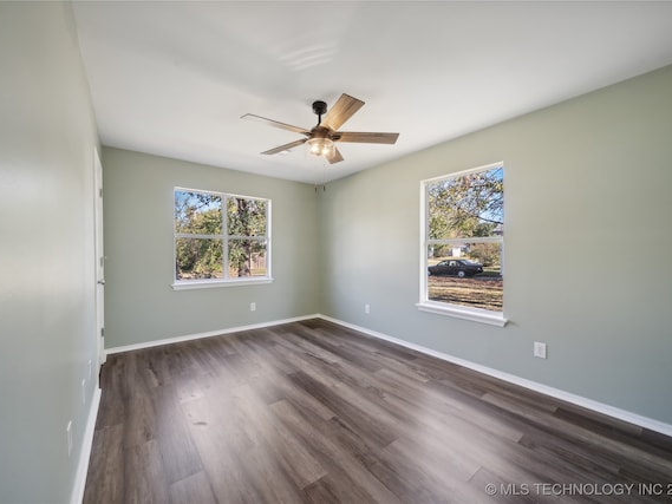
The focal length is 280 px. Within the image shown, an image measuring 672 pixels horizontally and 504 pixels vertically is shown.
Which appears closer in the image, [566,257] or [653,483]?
[653,483]

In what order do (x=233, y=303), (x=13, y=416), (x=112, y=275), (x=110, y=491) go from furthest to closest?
(x=233, y=303), (x=112, y=275), (x=110, y=491), (x=13, y=416)

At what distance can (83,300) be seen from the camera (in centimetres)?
172

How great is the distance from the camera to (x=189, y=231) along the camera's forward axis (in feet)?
12.5

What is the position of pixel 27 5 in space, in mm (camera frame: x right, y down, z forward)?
(-980, -783, 834)

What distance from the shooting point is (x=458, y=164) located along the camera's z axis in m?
3.11

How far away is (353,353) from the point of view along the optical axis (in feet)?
11.1

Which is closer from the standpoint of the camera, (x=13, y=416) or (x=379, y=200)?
(x=13, y=416)

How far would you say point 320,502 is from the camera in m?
1.41

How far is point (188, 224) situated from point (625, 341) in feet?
15.3

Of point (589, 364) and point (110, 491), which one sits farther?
point (589, 364)

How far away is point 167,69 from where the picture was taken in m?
1.86

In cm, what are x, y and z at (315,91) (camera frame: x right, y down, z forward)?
(-17, -126, 217)

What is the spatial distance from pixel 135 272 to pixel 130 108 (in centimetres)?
194

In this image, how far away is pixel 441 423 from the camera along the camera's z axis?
208 centimetres

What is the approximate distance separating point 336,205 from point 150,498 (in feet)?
13.3

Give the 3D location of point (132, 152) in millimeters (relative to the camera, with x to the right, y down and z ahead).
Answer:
(-2508, -1221, 3296)

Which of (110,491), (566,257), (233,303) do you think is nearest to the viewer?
(110,491)

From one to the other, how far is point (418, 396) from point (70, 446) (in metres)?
2.32

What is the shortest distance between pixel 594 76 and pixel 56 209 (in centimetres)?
338

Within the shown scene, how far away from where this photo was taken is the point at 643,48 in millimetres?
1850

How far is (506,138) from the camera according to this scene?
9.08ft

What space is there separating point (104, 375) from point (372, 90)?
3.59 meters
